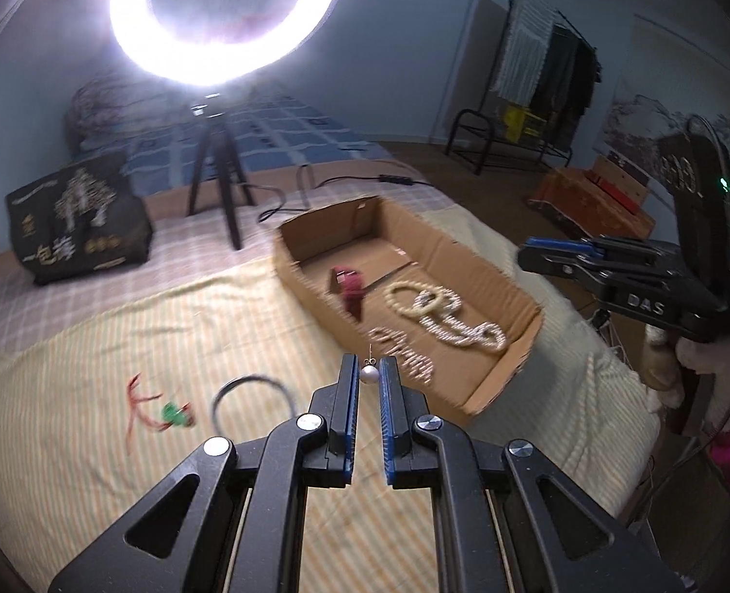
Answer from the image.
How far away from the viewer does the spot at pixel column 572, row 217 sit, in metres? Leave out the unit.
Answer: 1.356
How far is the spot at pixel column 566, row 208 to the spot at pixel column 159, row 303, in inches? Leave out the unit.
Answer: 71.7
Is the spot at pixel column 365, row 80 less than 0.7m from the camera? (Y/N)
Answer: N.
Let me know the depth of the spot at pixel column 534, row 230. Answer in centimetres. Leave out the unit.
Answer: 135.5
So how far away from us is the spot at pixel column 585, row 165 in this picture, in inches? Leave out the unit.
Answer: 92.8
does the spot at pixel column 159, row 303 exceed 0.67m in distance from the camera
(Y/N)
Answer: N.
